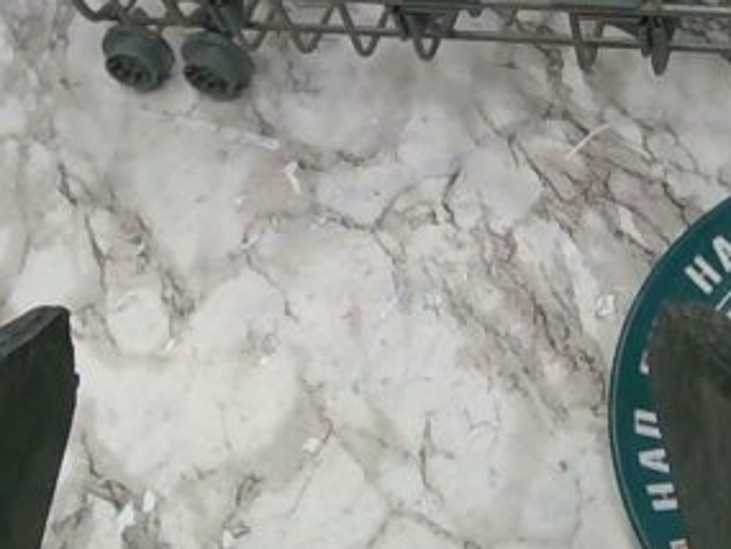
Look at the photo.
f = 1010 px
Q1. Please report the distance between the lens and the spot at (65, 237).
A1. ~48.0 cm

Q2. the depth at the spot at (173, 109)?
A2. ~50.2 cm

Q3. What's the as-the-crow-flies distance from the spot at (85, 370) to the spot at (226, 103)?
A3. ~14.5 cm

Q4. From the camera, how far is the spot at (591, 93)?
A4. ~43.2 cm

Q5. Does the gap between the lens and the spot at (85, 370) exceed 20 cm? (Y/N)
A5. Y

